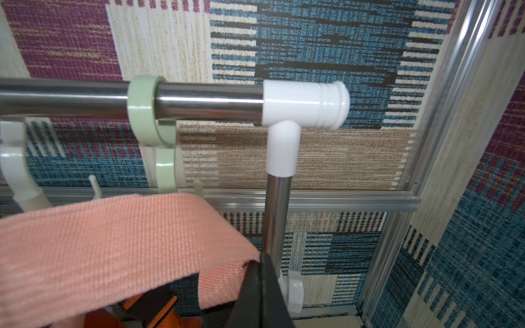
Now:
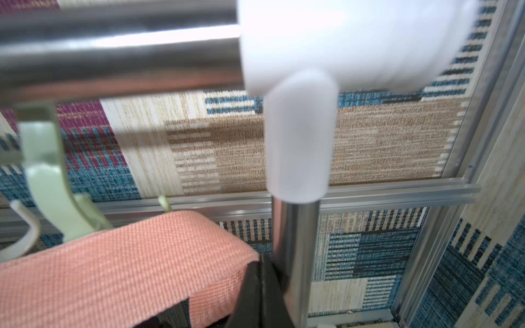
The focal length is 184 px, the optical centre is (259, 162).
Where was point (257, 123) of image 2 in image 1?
[254, 133]
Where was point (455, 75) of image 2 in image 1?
[405, 113]
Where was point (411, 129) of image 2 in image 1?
[373, 150]
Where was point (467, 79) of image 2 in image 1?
[415, 117]
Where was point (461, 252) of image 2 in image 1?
[409, 252]
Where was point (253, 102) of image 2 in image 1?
hidden
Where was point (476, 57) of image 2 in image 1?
[420, 101]
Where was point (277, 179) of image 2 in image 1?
[270, 164]
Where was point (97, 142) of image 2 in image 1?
[119, 136]
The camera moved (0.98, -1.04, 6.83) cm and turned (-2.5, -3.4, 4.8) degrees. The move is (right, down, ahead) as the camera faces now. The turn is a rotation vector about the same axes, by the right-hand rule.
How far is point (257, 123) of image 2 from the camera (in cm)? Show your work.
Match in image 1: (254, 133)
Lens distortion: small
With the camera's turn undone = (254, 133) rotated by (2.5, 3.4, -4.8) degrees = (262, 125)
Shift in x = 262 - 257 = 5 px, too small to triangulate
Depth ~ 29.1 cm
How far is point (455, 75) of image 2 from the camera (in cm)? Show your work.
Match in image 1: (405, 113)
Lens distortion: small, but non-square pixels can throw off triangulation
Depth ~ 27.5 cm
